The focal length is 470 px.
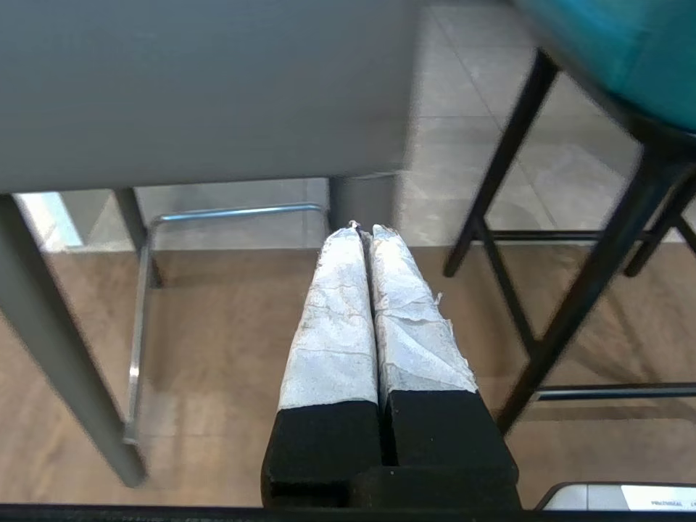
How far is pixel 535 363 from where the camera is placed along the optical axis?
0.65 m

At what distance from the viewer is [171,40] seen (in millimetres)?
278

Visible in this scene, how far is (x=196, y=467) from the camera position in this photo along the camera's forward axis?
717mm

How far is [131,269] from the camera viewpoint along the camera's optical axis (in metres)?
1.00

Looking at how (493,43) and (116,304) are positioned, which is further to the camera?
(493,43)

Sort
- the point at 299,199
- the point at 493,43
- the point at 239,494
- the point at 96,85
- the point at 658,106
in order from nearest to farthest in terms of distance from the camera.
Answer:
the point at 96,85
the point at 658,106
the point at 239,494
the point at 299,199
the point at 493,43

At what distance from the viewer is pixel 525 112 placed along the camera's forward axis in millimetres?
711

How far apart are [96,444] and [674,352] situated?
99.9cm

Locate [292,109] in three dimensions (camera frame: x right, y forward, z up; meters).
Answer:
(-0.038, 0.321, 0.103)

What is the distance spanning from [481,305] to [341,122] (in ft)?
2.38

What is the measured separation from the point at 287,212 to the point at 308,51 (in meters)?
0.87

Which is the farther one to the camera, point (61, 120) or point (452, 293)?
point (452, 293)

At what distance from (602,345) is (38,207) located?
4.284ft

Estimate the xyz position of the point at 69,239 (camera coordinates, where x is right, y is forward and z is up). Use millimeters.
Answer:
(-625, 1019, 48)

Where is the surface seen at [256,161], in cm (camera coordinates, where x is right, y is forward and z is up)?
(-6.8, 34.5, 7.4)

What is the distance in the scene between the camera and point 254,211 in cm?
109.8

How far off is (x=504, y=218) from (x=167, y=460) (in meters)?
0.91

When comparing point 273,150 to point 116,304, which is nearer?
point 273,150

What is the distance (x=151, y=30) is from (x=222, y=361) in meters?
0.67

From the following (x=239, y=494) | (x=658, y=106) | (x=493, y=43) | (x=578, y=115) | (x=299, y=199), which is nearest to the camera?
(x=658, y=106)

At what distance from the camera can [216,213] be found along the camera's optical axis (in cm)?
103.4

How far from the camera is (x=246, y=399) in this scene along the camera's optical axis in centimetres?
80.3

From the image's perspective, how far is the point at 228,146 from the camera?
1.092 feet
